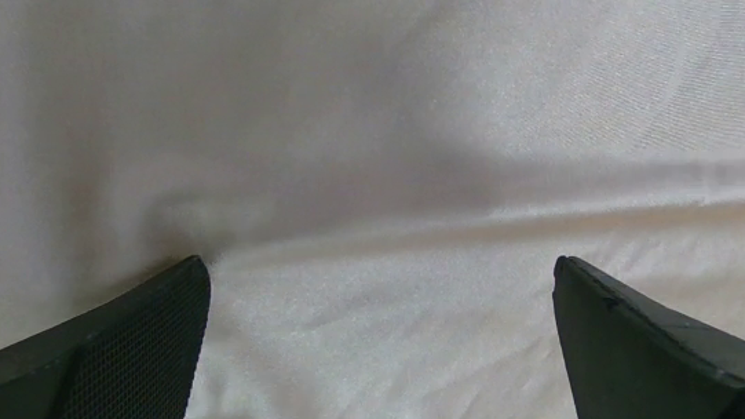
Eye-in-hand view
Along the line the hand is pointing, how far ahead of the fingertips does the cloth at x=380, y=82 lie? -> approx. 4.3 cm
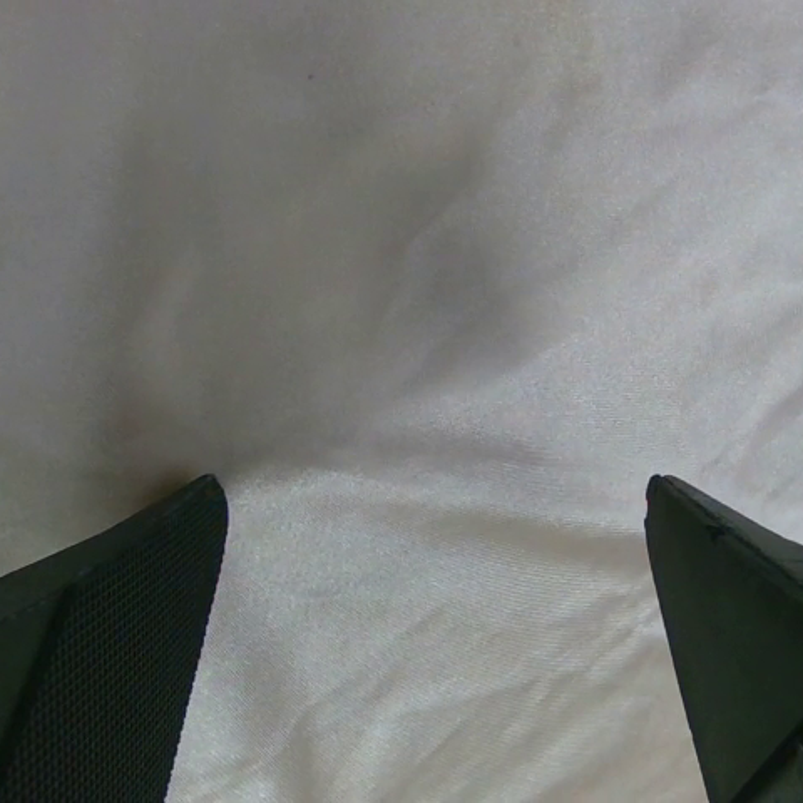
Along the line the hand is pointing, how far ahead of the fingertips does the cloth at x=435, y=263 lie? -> approx. 4.6 cm
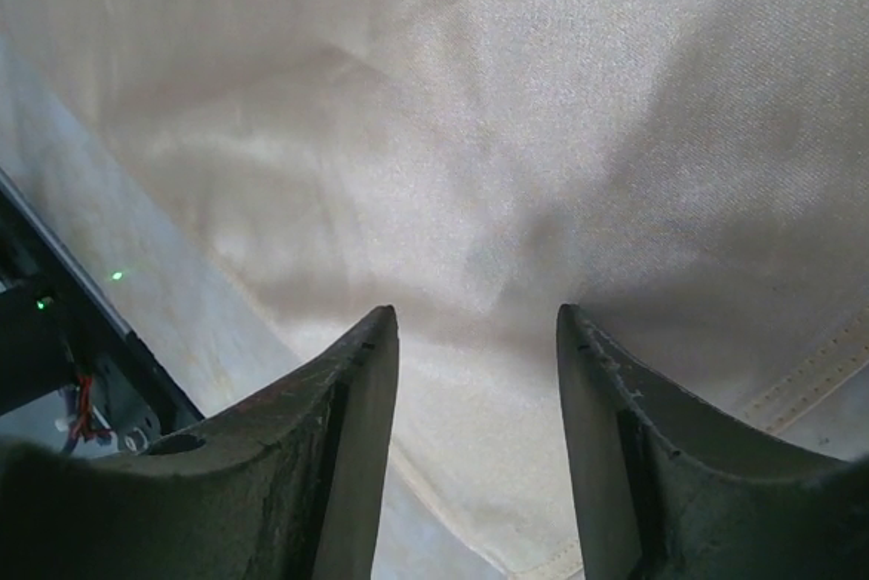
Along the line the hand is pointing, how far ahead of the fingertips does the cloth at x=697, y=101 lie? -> approx. 1.2 cm
